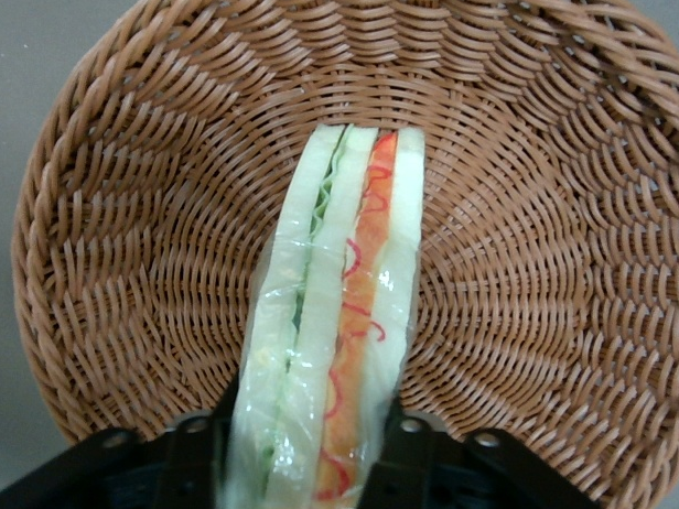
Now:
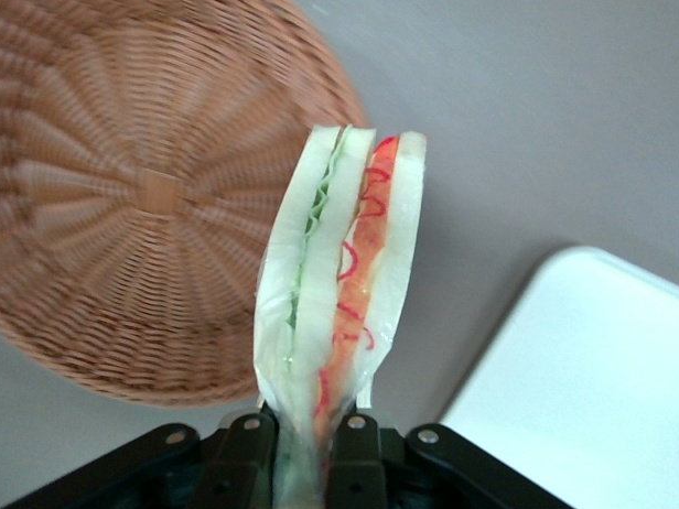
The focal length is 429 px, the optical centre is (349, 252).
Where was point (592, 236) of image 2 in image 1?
out of view
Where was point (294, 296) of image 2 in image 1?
moved
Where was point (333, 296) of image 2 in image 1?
moved
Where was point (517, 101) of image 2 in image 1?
out of view
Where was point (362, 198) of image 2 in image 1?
moved
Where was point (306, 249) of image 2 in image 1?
moved
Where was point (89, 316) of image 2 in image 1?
hidden
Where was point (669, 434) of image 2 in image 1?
out of view
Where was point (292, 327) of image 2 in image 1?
moved
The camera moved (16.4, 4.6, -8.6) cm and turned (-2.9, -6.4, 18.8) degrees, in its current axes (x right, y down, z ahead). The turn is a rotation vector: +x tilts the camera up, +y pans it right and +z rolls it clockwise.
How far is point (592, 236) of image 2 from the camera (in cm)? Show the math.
In image 1: out of view, so can't triangulate
Depth by eye ≈ 30.2 cm
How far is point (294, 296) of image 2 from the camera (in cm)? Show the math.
In image 1: it moved, so can't triangulate
Depth by eye ≈ 13.3 cm
